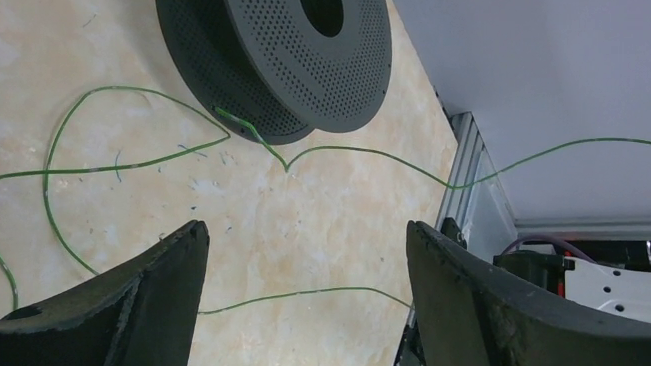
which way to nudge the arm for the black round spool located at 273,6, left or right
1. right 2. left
2
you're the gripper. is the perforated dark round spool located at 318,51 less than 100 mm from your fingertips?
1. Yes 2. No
2
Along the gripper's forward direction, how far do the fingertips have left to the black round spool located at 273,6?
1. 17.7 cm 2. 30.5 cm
1
